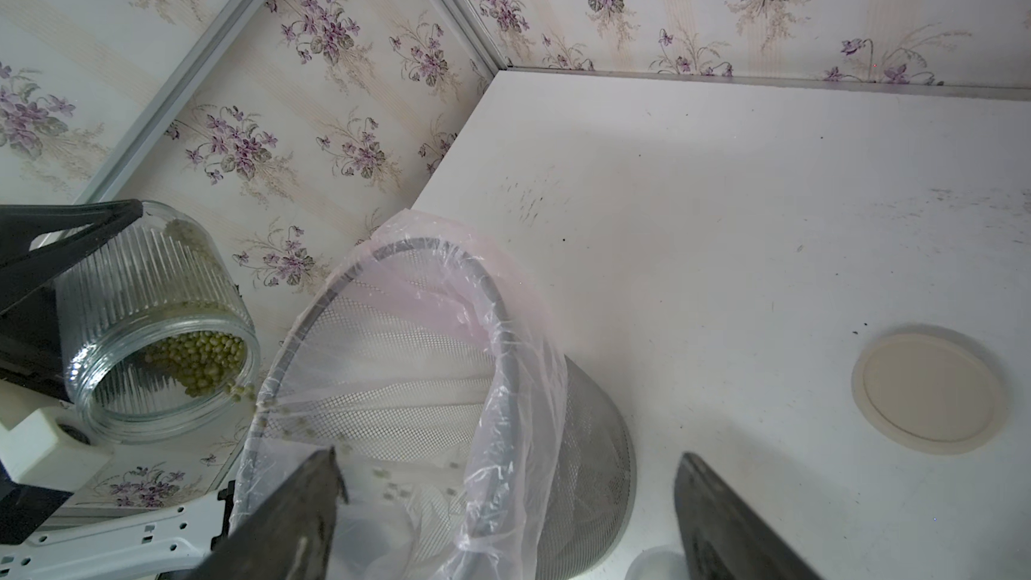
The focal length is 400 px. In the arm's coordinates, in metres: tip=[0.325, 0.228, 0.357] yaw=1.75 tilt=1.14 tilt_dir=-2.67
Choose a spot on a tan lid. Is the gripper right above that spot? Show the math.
Tan lid: at (925, 391)
Going straight down, the gripper lands at: (719, 524)
Offset right in the picture: about 0.168 m
Offset up in the picture: about 0.079 m
Picture right, in the arm's axes = (cos(yaw), sin(yaw)) = (cos(1.75), sin(1.75)) = (-0.178, 0.984)
Picture up, in the arm's axes = (-sin(yaw), cos(yaw)) = (-0.984, -0.178)
Move = offset right * picture right + offset up * picture up = 0.168 * (-0.178, 0.984) + 0.079 * (-0.984, -0.178) = (-0.108, 0.151) m
Goal = tip + move = (0.325, 0.228) + (-0.108, 0.151) = (0.217, 0.379) m
Distance to move = sqrt((-0.108)^2 + 0.151^2) = 0.186 m
Lined up (within 0.02 m)? 0.186 >= 0.02, so no
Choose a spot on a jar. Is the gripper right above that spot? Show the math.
Jar: at (148, 302)
Going straight down, the gripper lands at: (719, 524)
Offset right in the picture: about -0.199 m
Offset up in the picture: about 0.081 m
Picture right, in the arm's axes = (cos(yaw), sin(yaw)) = (cos(1.75), sin(1.75)) = (-0.178, 0.984)
Picture up, in the arm's axes = (-sin(yaw), cos(yaw)) = (-0.984, -0.178)
Move = offset right * picture right + offset up * picture up = -0.199 * (-0.178, 0.984) + 0.081 * (-0.984, -0.178) = (-0.044, -0.210) m
Goal = tip + move = (0.325, 0.228) + (-0.044, -0.210) = (0.281, 0.018) m
Distance to move = sqrt((-0.044)^2 + (-0.210)^2) = 0.215 m
Lined up (within 0.02 m)? 0.215 >= 0.02, so no
